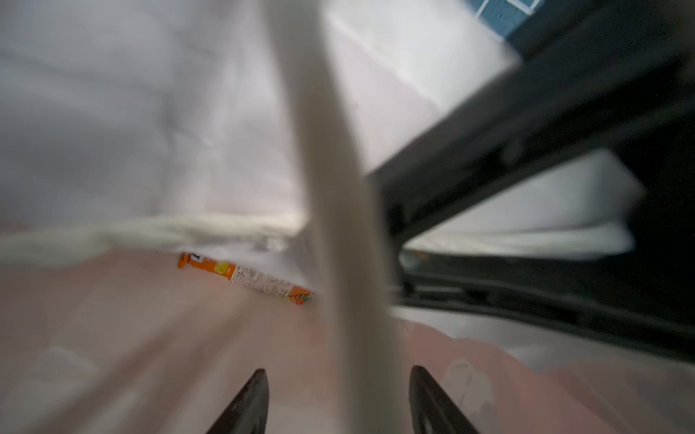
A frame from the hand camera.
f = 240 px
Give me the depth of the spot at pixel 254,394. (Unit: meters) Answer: 0.078 m
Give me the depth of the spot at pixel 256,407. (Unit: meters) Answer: 0.077 m
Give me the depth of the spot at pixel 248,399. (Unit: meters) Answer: 0.076 m
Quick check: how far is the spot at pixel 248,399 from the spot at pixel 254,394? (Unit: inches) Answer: 0.1 in
